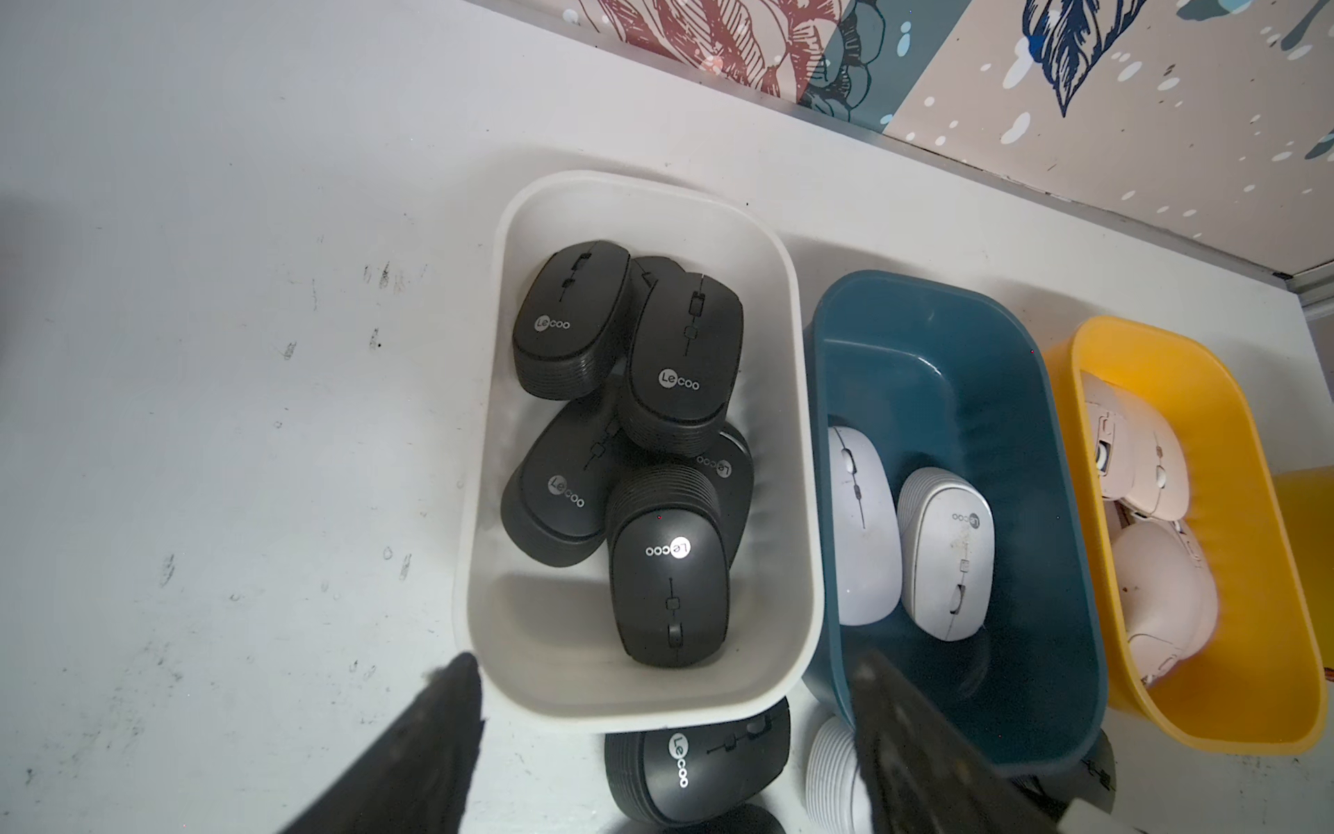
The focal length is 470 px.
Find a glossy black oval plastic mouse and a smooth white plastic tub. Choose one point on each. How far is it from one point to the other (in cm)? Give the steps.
Glossy black oval plastic mouse: at (683, 360), depth: about 23.9 cm
Smooth white plastic tub: at (535, 623), depth: about 24.2 cm
Offset across the image: about 14.8 cm
Depth offset = 24.2 - 23.9 = 0.3 cm
Total distance = sqrt(offset across the image^2 + depth offset^2) = sqrt(14.8^2 + 0.3^2) = 14.8 cm
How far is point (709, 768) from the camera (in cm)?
22.1
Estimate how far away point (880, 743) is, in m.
0.083
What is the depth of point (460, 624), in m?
0.180
